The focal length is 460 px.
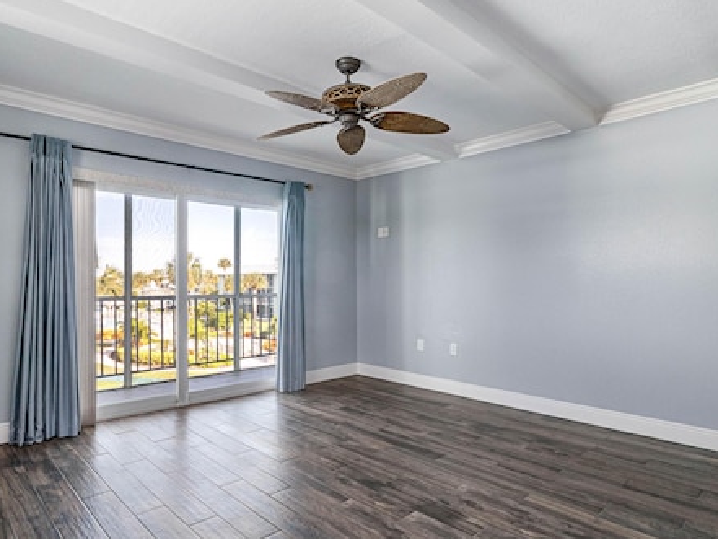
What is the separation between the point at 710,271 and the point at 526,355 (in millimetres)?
1496

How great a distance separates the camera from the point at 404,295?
5298 millimetres

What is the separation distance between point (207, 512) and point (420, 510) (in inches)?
43.9

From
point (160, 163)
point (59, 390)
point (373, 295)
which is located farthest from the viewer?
point (373, 295)

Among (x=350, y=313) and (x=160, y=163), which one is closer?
(x=160, y=163)

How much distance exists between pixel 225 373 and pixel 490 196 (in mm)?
3392

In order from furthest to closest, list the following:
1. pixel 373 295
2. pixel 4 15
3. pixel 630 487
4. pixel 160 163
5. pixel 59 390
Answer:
pixel 373 295 > pixel 160 163 > pixel 59 390 > pixel 630 487 > pixel 4 15

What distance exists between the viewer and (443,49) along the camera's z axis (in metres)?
2.60

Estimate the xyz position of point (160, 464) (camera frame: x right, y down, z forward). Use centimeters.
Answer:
(-130, 128, 283)

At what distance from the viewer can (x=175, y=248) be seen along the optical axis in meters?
4.25

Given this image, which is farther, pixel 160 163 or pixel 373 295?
pixel 373 295

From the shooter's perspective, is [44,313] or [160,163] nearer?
[44,313]

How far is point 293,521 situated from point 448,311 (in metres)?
3.07

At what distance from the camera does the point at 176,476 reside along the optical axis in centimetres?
268

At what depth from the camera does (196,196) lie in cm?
434

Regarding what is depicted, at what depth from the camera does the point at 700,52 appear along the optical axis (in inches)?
119

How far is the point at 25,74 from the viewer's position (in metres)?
2.93

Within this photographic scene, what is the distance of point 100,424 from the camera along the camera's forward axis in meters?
3.59

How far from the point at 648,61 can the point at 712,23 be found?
0.41 metres

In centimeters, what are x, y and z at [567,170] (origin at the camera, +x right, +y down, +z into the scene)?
(178, -85, 416)

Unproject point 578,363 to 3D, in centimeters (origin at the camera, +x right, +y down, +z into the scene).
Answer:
(185, 81, 403)

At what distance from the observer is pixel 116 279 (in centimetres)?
412

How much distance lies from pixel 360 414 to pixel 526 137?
2.92 m
